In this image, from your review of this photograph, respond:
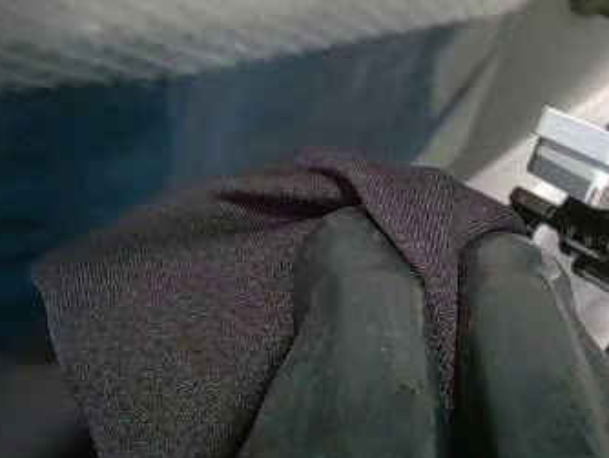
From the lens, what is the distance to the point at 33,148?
0.25m

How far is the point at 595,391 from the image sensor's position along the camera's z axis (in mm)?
62

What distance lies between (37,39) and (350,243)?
15.8 cm

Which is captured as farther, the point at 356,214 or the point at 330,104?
the point at 330,104

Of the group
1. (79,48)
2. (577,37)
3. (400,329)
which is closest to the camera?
(400,329)

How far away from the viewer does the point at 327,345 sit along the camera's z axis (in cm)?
6.9

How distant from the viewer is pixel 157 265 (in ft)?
0.36

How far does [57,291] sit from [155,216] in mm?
18

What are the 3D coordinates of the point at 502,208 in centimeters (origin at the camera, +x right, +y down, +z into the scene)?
(2.6, -0.3, 9.6)

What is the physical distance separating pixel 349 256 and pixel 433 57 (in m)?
0.28

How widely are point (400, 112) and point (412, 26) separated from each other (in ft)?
0.18

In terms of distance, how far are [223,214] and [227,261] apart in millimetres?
11

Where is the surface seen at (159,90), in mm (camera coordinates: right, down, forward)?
(-50, -48, 260)

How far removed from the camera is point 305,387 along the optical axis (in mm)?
66

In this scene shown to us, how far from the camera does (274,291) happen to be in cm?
10.0

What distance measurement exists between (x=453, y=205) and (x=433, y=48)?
0.27 meters

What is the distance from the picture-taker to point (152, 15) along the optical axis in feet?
0.74

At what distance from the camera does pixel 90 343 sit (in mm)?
104

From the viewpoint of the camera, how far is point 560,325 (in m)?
0.07

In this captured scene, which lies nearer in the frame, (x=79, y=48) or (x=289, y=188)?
(x=289, y=188)

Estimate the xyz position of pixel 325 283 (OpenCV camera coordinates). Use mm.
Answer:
(2, 6, 82)

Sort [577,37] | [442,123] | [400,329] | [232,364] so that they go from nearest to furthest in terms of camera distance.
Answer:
[400,329] → [232,364] → [442,123] → [577,37]

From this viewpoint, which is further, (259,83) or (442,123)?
(442,123)
